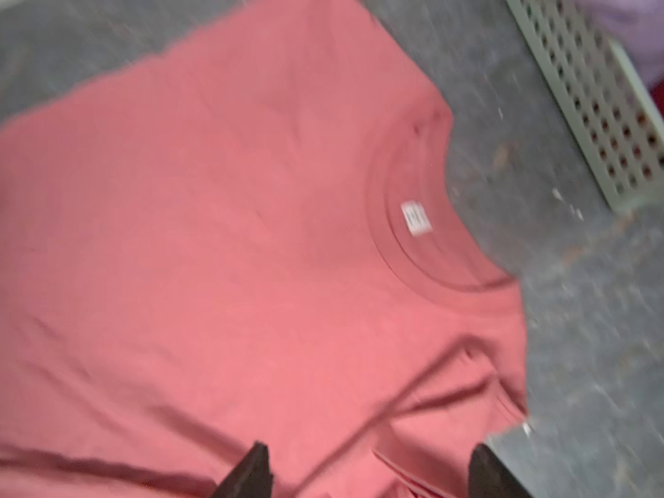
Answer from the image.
Tell me the sideways distance I'd have to cover to line up with the basket seen at (642, 171). I need it in inches. Roughly is fine.
Answer:
right 8 in
Tell me the sideways distance I'd have to cover to line up with the pink t-shirt seen at (200, 291). I need it in inches. Roughly is fine.
Answer:
left 6 in
5 in forward along the gripper axis — would that still leave it short of the pink t-shirt seen at (200, 291)? (yes/no)
Answer:
yes
Camera frame question: should the TCP go up or down to point at the basket seen at (642, 171)?
Answer:
up
Is the gripper going to be short of the basket seen at (642, 171) even after moving 3 in in the direction it points? (yes/no)
Answer:
yes
